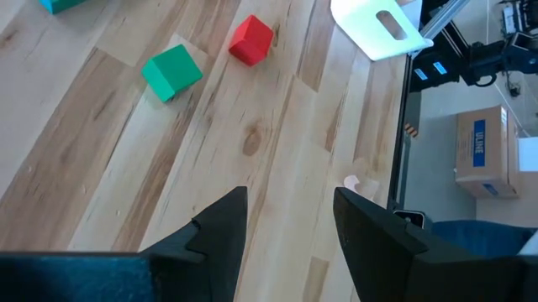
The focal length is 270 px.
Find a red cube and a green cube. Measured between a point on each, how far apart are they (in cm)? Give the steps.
Red cube: pixel (251, 39), depth ≈ 25.7 cm
Green cube: pixel (172, 71), depth ≈ 20.9 cm
Difference across the image ≈ 7.3 cm
Depth difference = 25.7 - 20.9 = 4.8 cm
Straight-line distance = √(difference across the image² + depth difference²) = √(7.3² + 4.8²) = 8.7 cm
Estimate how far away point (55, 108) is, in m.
0.19
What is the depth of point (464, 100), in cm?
316.4
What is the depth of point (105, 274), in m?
0.04
